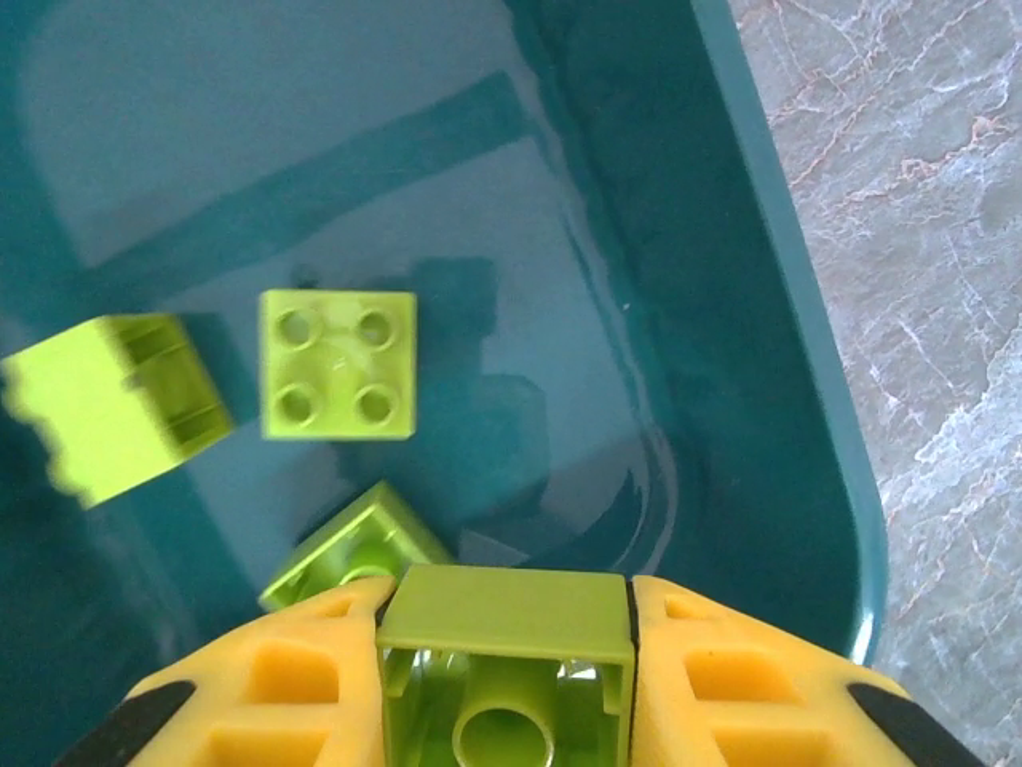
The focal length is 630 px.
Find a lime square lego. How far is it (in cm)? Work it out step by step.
Location: (339, 350)
Opposite edges: (262, 364), (414, 364)
Span in pixels = 414 − 262 = 152 px
Physical span ≈ 3.2 cm
Distance from the camera = focal length × physical span / span in pixels = 630 × 3.2 / 152 = 13.3 cm
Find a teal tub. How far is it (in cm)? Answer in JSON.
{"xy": [554, 168], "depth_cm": 15.1}
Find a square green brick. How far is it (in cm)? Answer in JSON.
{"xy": [559, 654], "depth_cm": 6.9}
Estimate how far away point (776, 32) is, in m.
0.16
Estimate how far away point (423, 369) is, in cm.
15.5
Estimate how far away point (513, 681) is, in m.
0.08
